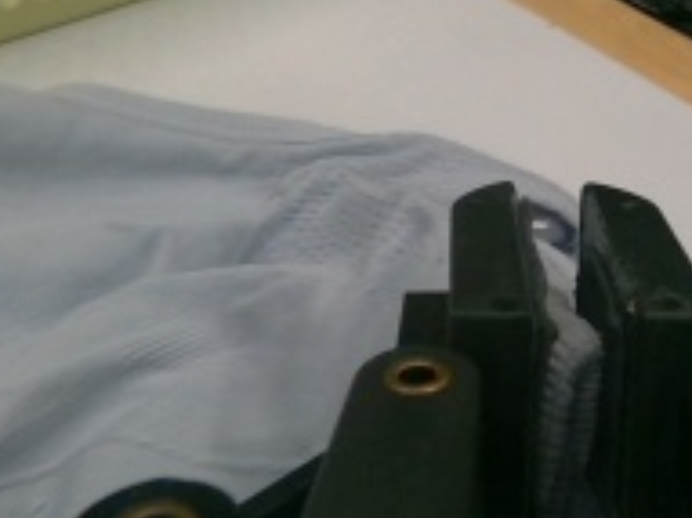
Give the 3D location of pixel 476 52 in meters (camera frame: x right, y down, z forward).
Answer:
(0.068, -0.106, 0.394)

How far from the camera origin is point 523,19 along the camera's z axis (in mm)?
419

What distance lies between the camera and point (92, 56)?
0.364 metres

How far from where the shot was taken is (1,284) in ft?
0.818

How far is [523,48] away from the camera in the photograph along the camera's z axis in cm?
40.0

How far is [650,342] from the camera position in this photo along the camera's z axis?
0.250 feet

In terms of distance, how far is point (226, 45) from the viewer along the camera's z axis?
1.238 feet

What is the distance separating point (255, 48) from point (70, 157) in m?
0.135

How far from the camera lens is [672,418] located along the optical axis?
78mm

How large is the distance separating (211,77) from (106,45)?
0.051 meters

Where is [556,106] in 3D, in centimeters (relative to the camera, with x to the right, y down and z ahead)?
(10.2, -7.4, 36.7)

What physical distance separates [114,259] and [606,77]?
26.2 cm

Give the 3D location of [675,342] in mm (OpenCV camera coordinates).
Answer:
(33, 9, 76)

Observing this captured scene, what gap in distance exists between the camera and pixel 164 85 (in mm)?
354

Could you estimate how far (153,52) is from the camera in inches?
14.56

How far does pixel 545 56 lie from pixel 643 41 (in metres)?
0.102
